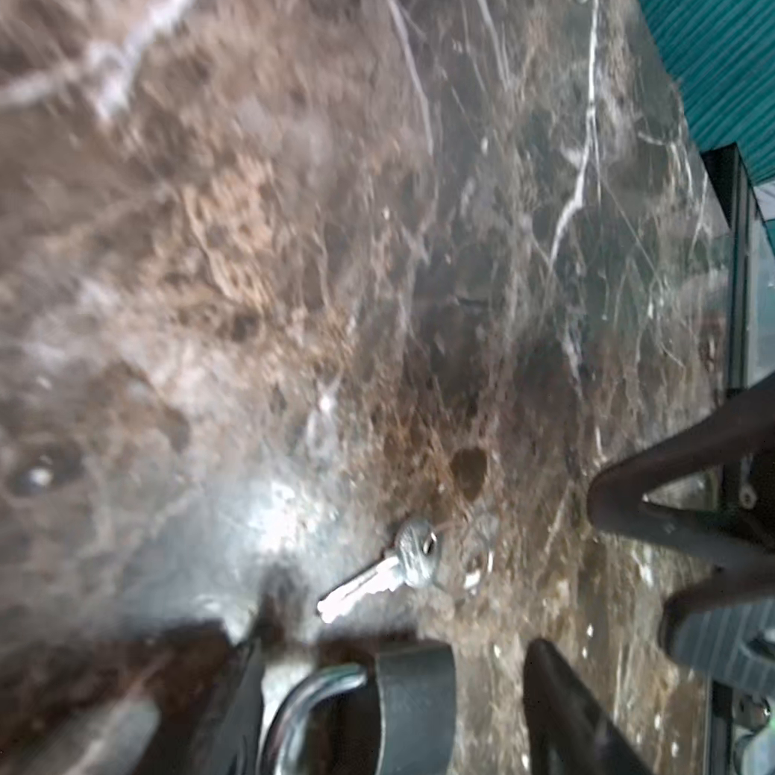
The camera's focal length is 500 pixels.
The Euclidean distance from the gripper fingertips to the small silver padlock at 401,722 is 2.4 centimeters.
